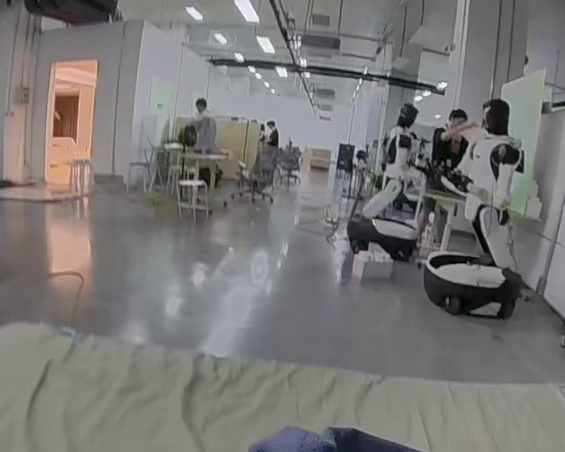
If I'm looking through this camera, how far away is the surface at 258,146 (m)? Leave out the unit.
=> 6.75
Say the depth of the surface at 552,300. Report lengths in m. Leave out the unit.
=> 2.88
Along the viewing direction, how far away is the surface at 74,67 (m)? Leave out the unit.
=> 6.50
